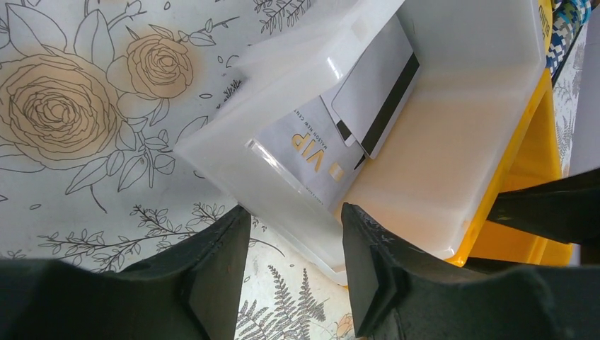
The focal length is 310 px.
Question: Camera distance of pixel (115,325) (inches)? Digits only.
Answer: 1.8

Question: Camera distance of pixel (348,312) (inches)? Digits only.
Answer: 9.1

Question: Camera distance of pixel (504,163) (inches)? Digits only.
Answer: 6.5

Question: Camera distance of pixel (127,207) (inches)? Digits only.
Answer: 5.1

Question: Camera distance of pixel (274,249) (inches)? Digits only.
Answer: 7.1

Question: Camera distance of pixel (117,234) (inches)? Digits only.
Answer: 5.1

